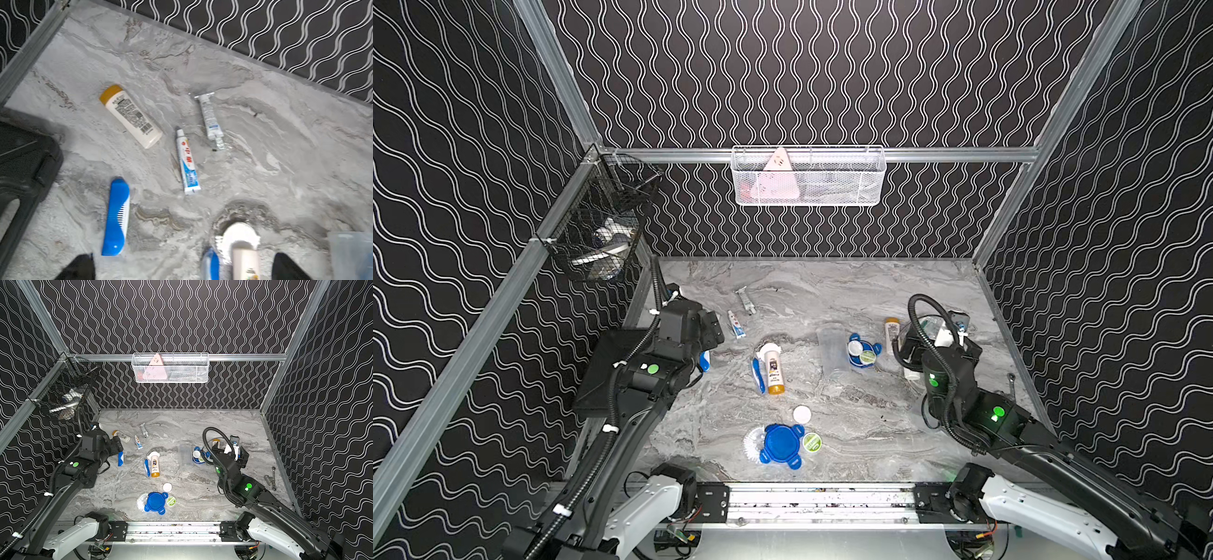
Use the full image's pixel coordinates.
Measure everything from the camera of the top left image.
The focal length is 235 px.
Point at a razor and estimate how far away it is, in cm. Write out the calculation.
Position in the image: (210, 119)
Opposite edges: (204, 94), (216, 147)
Span in the image = sqrt((216 - 204)^2 + (147 - 94)^2) = 54 px
True span: about 10.0 cm
Depth = focal length * true span / span in the image = 235 * 10.0 / 54 = 43.5 cm
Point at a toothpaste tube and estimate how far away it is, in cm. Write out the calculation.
Position in the image: (188, 163)
Opposite edges: (177, 130), (192, 192)
Span in the image = sqrt((192 - 177)^2 + (192 - 130)^2) = 64 px
True span: about 10.5 cm
Depth = focal length * true span / span in the image = 235 * 10.5 / 64 = 38.6 cm
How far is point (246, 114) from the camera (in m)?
0.482
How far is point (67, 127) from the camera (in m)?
0.378
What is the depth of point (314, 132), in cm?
50.7
